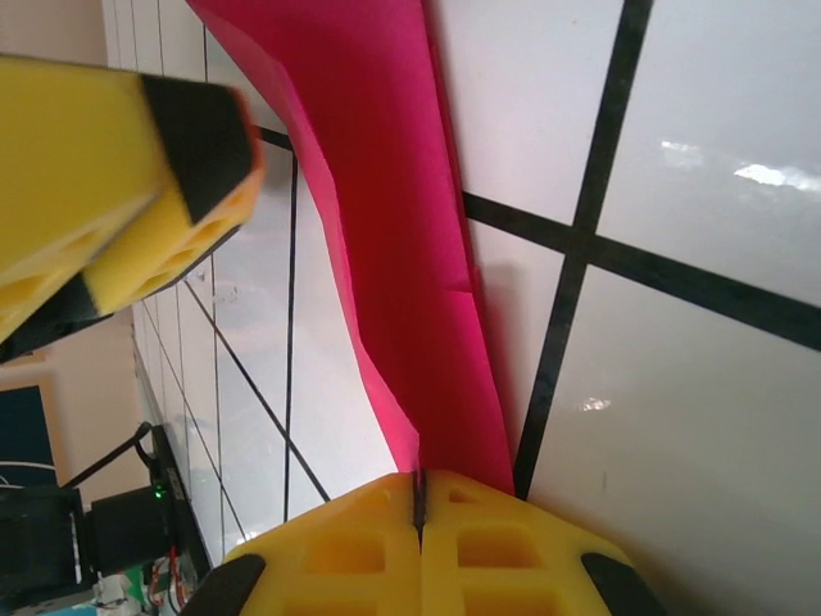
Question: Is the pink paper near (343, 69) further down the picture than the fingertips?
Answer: no

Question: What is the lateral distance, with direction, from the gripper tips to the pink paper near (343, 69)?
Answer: left by 0.6 inches

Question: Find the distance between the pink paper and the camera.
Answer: 3.5 inches

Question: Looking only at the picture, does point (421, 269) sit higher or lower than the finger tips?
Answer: higher

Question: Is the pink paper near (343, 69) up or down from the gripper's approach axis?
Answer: up

